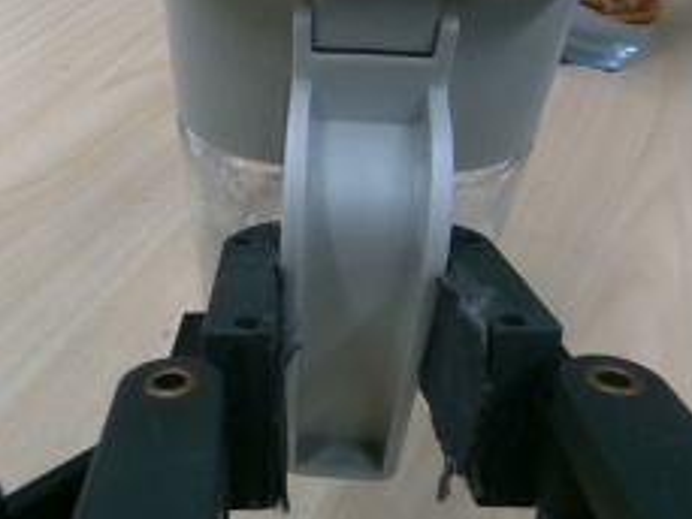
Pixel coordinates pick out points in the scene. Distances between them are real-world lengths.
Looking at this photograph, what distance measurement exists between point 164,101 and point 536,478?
0.200 m

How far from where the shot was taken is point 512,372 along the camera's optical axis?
0.077 m

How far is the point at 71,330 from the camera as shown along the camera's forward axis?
0.170m

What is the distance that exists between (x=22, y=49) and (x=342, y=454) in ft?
0.763

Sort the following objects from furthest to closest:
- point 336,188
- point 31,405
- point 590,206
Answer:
point 590,206 → point 31,405 → point 336,188

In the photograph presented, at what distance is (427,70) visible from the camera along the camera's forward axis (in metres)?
0.081

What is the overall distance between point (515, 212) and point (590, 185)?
0.103 feet

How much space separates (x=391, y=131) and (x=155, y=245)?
0.123 meters

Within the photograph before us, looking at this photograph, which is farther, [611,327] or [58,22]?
[58,22]

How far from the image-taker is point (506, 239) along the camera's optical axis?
202 millimetres

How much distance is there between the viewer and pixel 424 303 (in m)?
0.089

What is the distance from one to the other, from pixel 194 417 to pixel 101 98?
20.4 cm

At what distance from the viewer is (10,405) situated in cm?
15.4

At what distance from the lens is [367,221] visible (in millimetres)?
83

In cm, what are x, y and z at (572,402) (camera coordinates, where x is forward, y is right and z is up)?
(7.0, 2.3, -1.5)

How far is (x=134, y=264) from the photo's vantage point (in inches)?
7.33

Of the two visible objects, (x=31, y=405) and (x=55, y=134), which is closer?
(x=31, y=405)

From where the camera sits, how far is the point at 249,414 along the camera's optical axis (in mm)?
75

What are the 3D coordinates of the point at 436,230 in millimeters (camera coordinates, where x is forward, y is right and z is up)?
(84, 11, 4)

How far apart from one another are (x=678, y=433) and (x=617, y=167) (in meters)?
0.181

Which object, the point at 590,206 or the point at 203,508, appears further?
the point at 590,206

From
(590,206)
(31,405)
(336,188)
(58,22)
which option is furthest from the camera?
(58,22)

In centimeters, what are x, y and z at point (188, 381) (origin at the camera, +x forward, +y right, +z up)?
(6.9, -1.7, -1.3)
